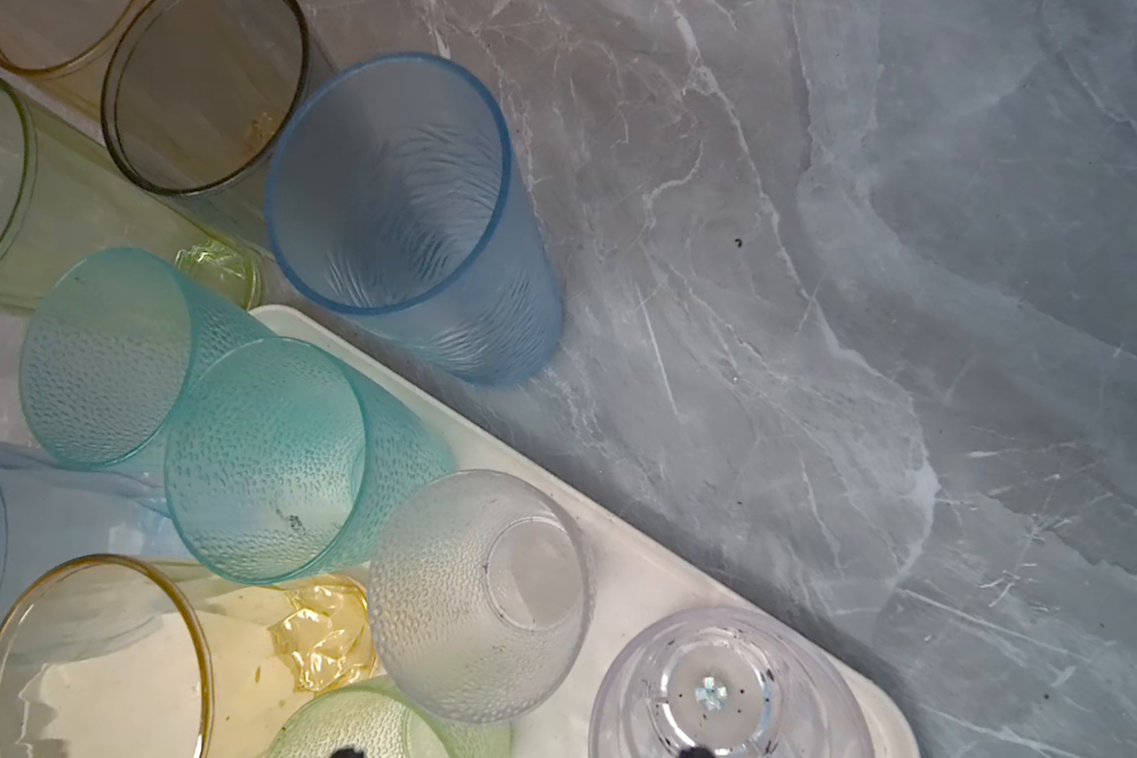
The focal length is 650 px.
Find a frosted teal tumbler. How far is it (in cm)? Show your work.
Pixel: (298, 451)
Edges: (199, 558), (368, 379)
Apparent size = √((368 - 199)² + (558 - 379)²) = 246 px
Actual size ≈ 8.0 cm
Depth = focal length × actual size / apparent size = 650 × 8.0 / 246 = 21.1 cm
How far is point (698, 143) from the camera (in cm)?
33.1
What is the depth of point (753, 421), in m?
0.302
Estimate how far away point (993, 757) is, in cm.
25.9
